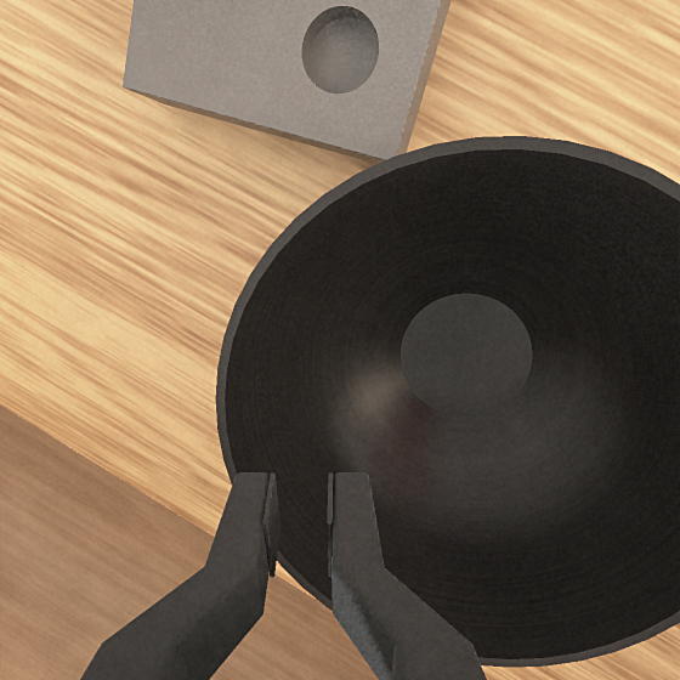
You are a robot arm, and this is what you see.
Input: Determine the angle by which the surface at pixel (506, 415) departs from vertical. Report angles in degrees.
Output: about 55 deg
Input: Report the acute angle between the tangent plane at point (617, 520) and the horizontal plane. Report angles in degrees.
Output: about 65 deg
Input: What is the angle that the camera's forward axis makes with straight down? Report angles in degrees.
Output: about 18 deg
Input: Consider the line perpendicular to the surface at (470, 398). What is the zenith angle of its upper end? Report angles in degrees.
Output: about 0 deg
